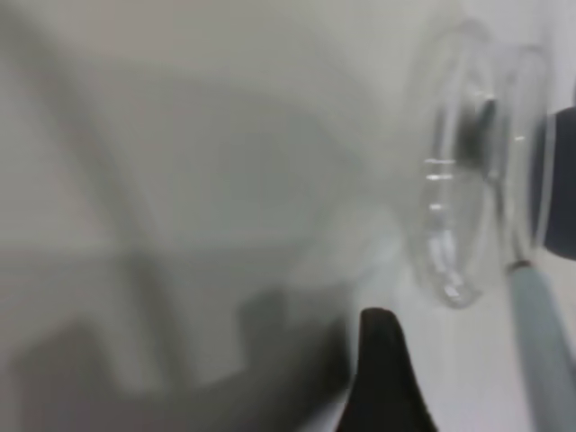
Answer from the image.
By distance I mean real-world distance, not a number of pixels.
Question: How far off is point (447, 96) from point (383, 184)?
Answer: Approximately 2.2 inches.

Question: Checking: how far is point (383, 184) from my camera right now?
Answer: I'd say 5.9 inches.

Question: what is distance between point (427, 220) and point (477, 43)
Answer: Somewhere around 3.1 inches.

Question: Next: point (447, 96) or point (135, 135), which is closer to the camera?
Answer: Point (135, 135), by the look of it.

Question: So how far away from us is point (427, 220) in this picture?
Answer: Point (427, 220) sits about 7.0 inches away.

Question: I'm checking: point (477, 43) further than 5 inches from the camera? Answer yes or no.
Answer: yes

